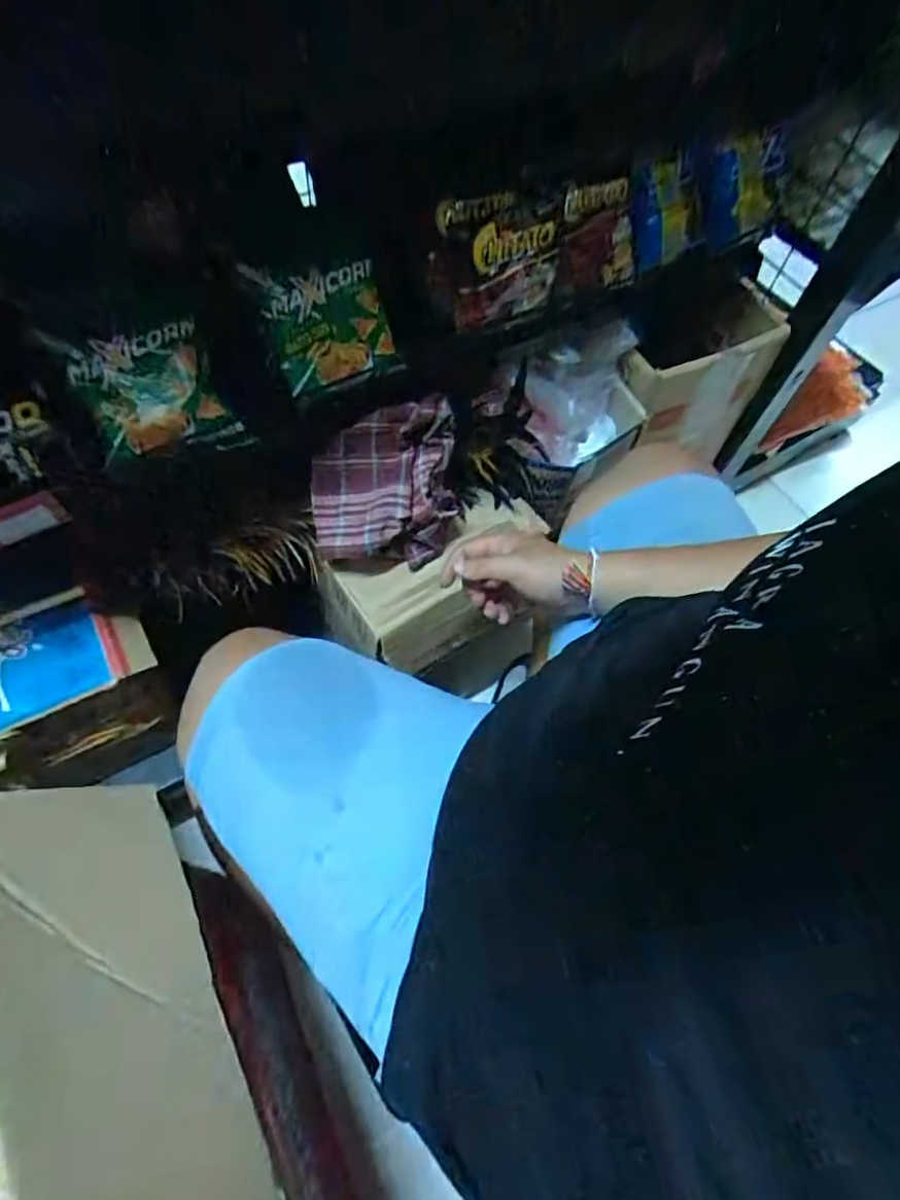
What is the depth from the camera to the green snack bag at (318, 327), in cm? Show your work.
Edge pixels: (251, 265), (296, 398)
Real size across the view: about 13.0 cm
Size in the image = sqrt((296 - 251)^2 + (398 - 265)^2) = 140 px
Focal length: about 600 px
Distance = focal length * real size / size in the image = 600 * 13.0 / 140 = 55.7 cm
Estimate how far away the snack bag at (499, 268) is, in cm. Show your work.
Edge pixels: (493, 219), (493, 325)
Real size across the view: about 10.3 cm
Size in the image = 325 - 219 = 106 px
Distance = focal length * real size / size in the image = 600 * 10.3 / 106 = 58.3 cm
